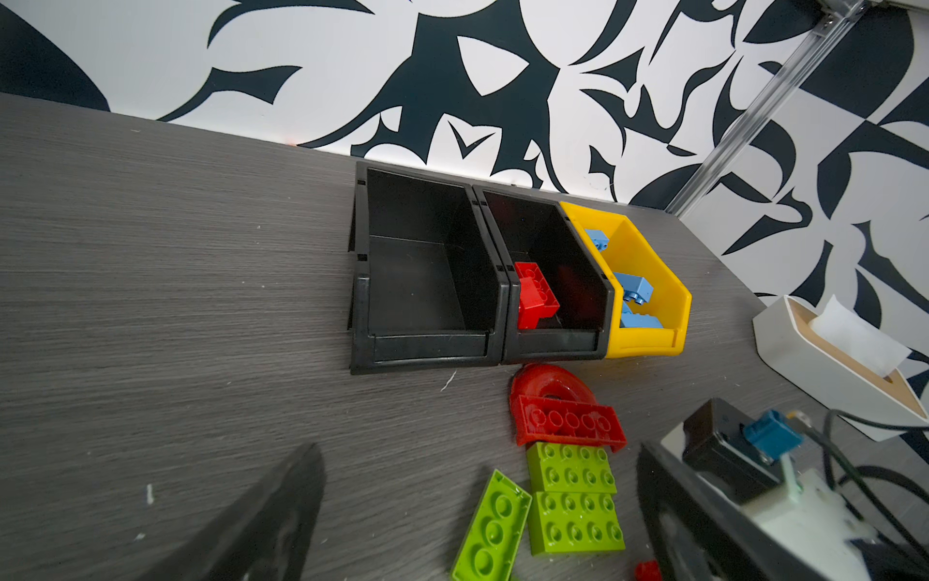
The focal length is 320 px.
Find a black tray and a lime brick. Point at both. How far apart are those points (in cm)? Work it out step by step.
Black tray: at (430, 293), depth ≈ 33.8 cm
Lime brick: at (485, 558), depth ≈ 20.2 cm
Gap in the image plane ≈ 15.6 cm
Depth gap = 33.8 - 20.2 = 13.6 cm
Straight-line distance = √(gap in the image plane² + depth gap²) = √(15.6² + 13.6²) = 20.7 cm
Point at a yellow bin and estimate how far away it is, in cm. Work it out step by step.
Pixel: (627, 257)
Opposite edges: (615, 213), (656, 354)
Span in the image = √((656 - 615)² + (354 - 213)²) = 147 px
Real span ≈ 18.5 cm
Depth = focal length · real span / span in the image = 320 · 18.5 / 147 = 40.3 cm
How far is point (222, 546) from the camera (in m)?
0.061
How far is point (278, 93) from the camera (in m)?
0.422
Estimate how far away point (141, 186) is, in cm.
30.4
